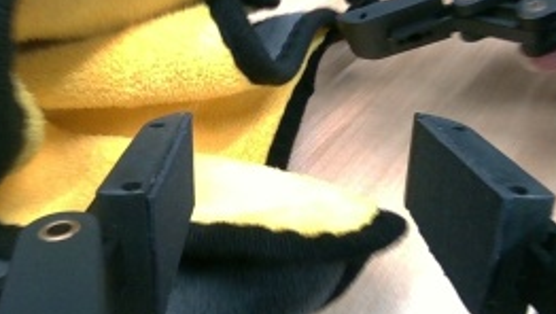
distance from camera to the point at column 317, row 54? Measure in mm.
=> Roughly 229 millimeters
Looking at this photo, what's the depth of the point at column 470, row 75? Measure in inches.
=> Roughly 9.6 inches
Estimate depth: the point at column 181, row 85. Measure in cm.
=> Roughly 15.6 centimeters
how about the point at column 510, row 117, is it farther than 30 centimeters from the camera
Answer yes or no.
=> No
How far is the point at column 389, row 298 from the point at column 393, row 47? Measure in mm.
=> Roughly 95 millimeters
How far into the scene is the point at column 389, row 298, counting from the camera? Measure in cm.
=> Roughly 16.2 centimeters
